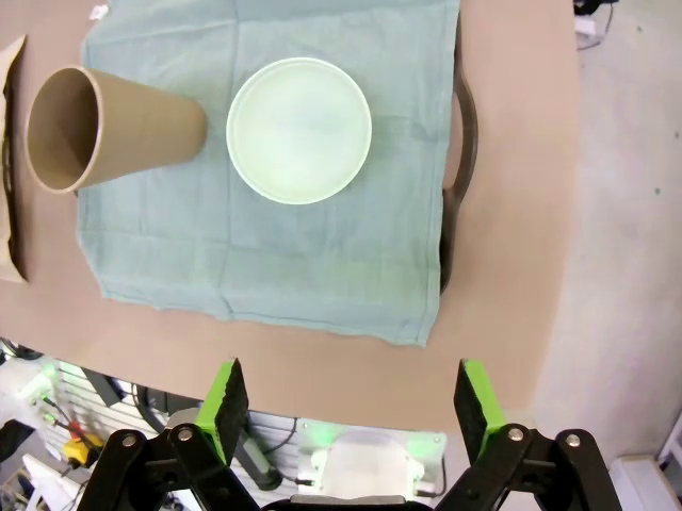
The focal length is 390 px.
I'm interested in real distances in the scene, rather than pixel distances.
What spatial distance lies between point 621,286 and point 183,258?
141.1 centimetres

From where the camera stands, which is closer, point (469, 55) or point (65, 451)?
point (469, 55)

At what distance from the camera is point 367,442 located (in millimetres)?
563

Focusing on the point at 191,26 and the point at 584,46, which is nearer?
the point at 191,26

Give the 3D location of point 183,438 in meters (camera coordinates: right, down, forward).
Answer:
(-0.044, 0.047, 0.091)

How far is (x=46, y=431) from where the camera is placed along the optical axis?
0.76 m

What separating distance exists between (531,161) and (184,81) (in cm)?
33.5

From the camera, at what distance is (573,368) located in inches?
49.96

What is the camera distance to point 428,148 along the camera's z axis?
310 mm

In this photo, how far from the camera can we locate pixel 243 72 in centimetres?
32.0

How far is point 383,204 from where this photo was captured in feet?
1.09

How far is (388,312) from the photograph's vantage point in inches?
13.46

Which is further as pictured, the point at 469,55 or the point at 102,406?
the point at 102,406

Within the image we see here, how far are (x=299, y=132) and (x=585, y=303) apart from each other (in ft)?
4.22

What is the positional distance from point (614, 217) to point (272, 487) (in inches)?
50.87

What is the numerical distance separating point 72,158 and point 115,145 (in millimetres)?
72

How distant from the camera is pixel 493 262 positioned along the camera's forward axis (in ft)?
1.12

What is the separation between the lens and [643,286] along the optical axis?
3.743 ft

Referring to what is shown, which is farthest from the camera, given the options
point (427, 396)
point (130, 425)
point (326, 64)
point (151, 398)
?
point (130, 425)

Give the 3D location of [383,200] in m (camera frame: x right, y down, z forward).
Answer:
(0.032, -0.055, 0.330)

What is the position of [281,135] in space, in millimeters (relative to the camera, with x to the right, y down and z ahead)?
(-54, -107, 308)

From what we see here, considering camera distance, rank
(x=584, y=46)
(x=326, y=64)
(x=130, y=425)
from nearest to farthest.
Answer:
(x=326, y=64), (x=130, y=425), (x=584, y=46)

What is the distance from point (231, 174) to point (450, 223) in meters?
0.20
